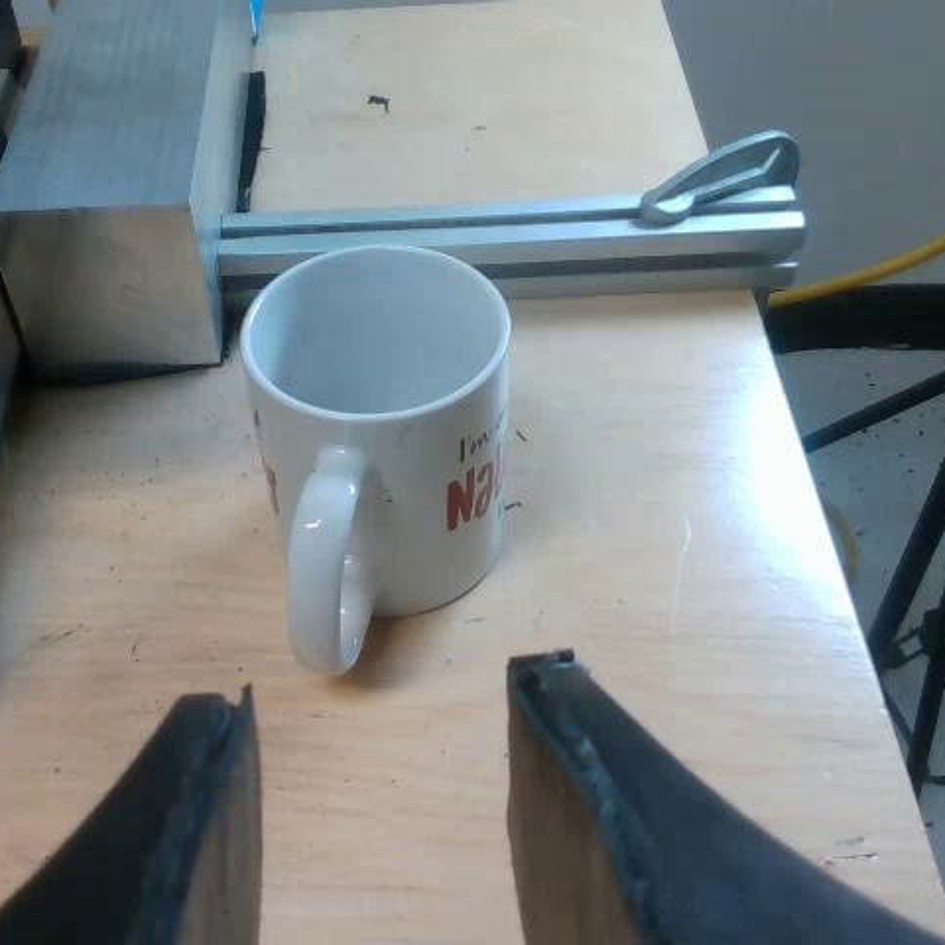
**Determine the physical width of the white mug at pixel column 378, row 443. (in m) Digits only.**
0.076

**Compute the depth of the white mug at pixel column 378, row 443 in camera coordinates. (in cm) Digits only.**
33.9

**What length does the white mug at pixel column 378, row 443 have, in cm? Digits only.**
12.0

